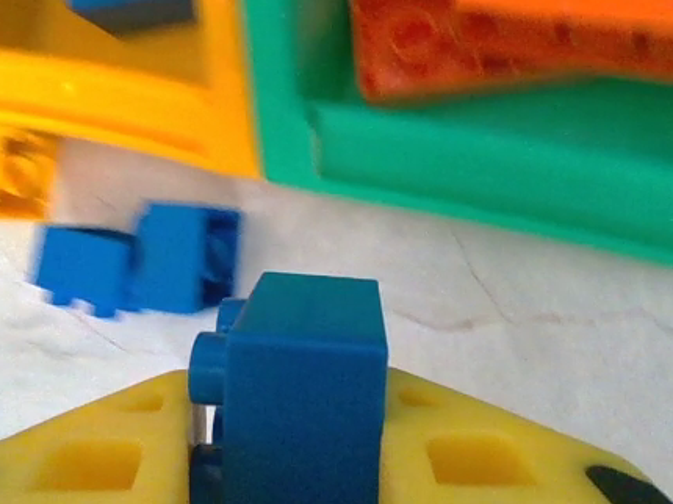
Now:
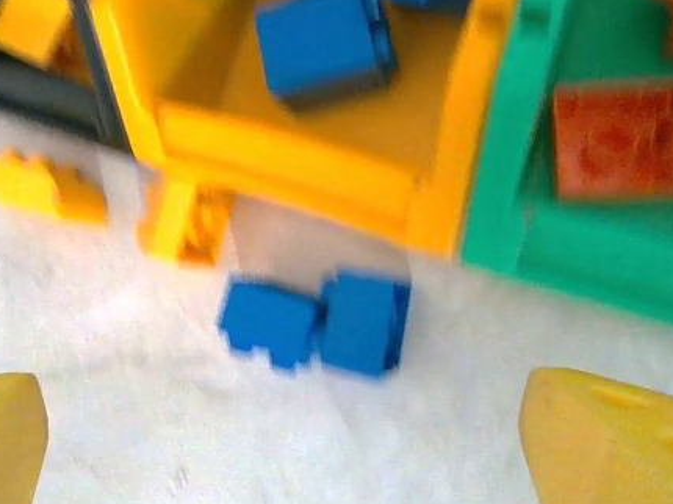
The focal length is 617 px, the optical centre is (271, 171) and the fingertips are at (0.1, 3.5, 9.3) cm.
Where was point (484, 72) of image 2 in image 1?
out of view
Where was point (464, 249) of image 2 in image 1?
[265, 165]
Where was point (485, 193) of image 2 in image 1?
[265, 96]
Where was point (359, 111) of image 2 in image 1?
[171, 35]
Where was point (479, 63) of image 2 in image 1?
out of view
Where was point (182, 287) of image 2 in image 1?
[14, 245]
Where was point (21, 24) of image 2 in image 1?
out of view
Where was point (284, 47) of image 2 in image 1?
out of view
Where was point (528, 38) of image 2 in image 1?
out of view
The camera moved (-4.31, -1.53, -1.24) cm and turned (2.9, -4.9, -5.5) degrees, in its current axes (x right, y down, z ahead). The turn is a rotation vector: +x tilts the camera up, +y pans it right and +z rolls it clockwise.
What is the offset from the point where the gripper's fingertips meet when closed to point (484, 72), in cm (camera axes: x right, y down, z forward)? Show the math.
Match in image 1: out of view, so can't triangulate
Depth by eye ≈ 14.1 cm
Right of the camera = (x - centre x) * depth / focal length = (484 - 271) * 14.1 / 617 = 4.9 cm
Down from the camera = (y - centre y) * depth / focal length = (72 - 171) * 14.1 / 617 = -2.3 cm
From the fingertips = (right, down, depth) - fingertips = (4.9, -2.3, 14.1) - (0.1, 3.5, 9.3) = (4.8, -5.8, 4.8) cm
Is that point where the fingertips would close? no
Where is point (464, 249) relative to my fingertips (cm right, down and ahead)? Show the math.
Match in image 1: (265, 165)
Lens distortion: small
Without the rotation = (265, 165) rotated by (-2.9, 4.9, 5.5) degrees = (317, 198)
Parallax in x = 317 - 464 = -147 px
Pixels from centre = 317 - 271 = 46 px
Depth = (focal length * move right - pixels from centre * move ahead) / parallax = (617 * (-4.31) - 46 * (-1.24)) / (-147) = (-2659.27 - (-57.04)) / (-147) = -2602.23 / (-147) = 17.7 cm
Right of the camera = (x - centre x) * depth / focal length = (464 - 271) * 17.7 / 617 = 5.5 cm
Down from the camera = (y - centre y) * depth / focal length = (249 - 171) * 17.7 / 617 = 2.2 cm
From the fingertips = (right, down, depth) - fingertips = (5.5, 2.2, 17.7) - (0.1, 3.5, 9.3) = (5.4, -1.3, 8.4) cm
Is that point where the fingertips would close? no
